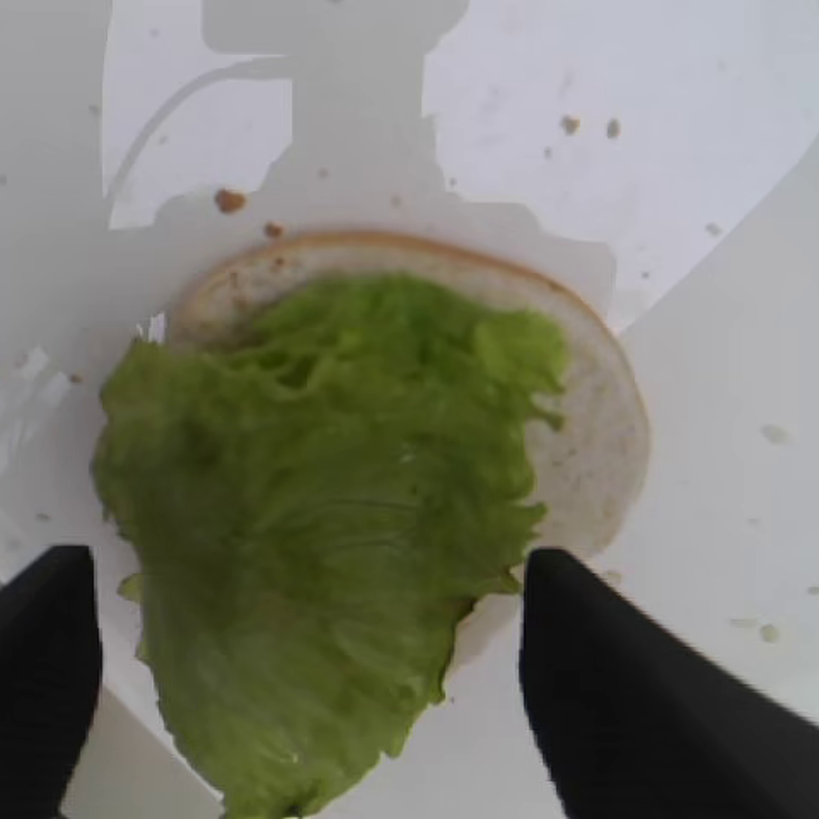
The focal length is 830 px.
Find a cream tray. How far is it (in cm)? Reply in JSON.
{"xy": [717, 207], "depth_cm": 13.6}
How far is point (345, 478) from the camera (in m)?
0.126
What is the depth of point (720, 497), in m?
0.158
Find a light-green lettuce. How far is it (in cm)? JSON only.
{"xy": [325, 514], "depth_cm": 12.8}
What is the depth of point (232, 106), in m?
0.133
